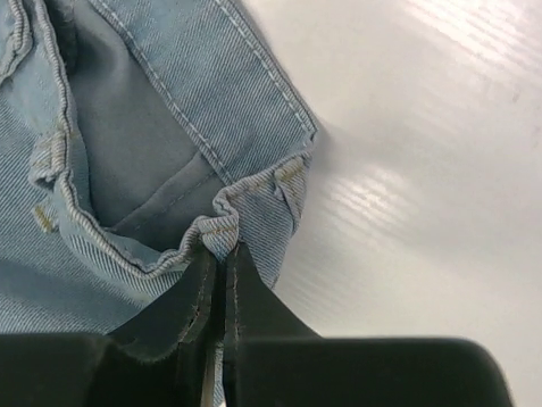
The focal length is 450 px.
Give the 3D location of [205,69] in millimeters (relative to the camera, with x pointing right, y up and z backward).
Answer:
(-26, 53, -174)

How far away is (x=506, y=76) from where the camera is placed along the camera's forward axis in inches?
6.25

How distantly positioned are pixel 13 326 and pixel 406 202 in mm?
172

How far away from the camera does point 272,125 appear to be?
0.588ft

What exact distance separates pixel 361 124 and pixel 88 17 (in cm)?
11.6

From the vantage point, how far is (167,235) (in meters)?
0.189

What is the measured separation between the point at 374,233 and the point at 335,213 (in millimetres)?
18

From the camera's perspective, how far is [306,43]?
165 mm

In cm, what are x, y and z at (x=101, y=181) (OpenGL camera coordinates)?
(-7.3, 1.0, -18.9)

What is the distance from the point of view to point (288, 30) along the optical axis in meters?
0.164

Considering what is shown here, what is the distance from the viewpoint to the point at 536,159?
169 mm

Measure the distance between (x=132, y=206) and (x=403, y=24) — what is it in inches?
5.03

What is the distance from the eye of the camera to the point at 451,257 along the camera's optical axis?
0.190 meters

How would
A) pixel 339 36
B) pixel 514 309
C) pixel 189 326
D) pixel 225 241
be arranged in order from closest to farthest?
1. pixel 189 326
2. pixel 225 241
3. pixel 339 36
4. pixel 514 309

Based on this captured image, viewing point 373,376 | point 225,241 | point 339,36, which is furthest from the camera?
point 339,36

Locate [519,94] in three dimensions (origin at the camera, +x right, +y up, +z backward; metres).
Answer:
(0.087, 0.038, -0.161)

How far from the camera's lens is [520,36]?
15.3 centimetres

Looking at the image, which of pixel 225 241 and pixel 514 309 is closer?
pixel 225 241

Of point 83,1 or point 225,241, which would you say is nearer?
point 225,241

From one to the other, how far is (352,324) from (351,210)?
0.192 ft

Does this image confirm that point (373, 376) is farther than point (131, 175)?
No

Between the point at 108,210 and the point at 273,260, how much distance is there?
8.1 cm

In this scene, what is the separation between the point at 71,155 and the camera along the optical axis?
0.178 m
